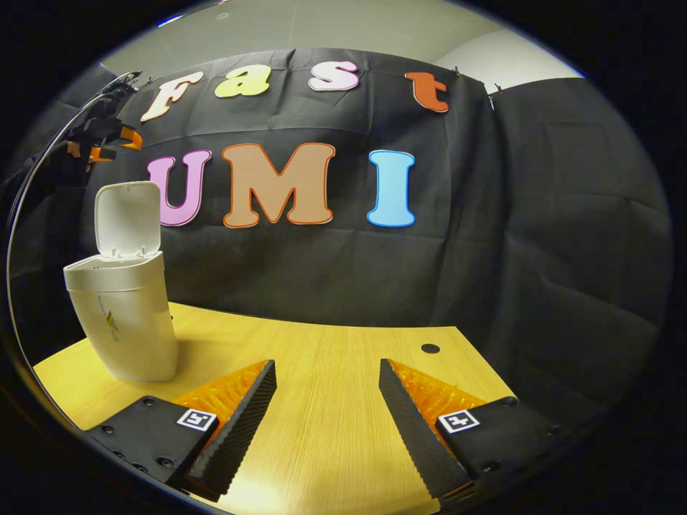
1. How far is the wooden desk at (319, 357) from where the picture was taken?
[a] 48.6 centimetres
[b] 75.6 centimetres
[c] 31.2 centimetres
[d] 20.1 centimetres
a
2. How far from the camera would you say the point at (443, 151) is?
[a] 67.6 centimetres
[b] 116.1 centimetres
a
3. Can you tell me which is farther away, the point at (210, 375) or the point at (245, 211)?
[a] the point at (210, 375)
[b] the point at (245, 211)
b
4. What's the distance to the point at (317, 154) from the camera position?
[a] 32.7 centimetres
[b] 66.2 centimetres
[c] 46.6 centimetres
[d] 23.0 centimetres
b
5. Quick one: depth of the point at (439, 337)?
[a] 40.7 centimetres
[b] 60.9 centimetres
b
6. Guess how far the point at (443, 120) is from the lens.
[a] 36.8 centimetres
[b] 66.3 centimetres
b
7. What's the camera's distance to the point at (423, 178)?
[a] 22.8 centimetres
[b] 47.6 centimetres
[c] 32.9 centimetres
[d] 68.7 centimetres
d
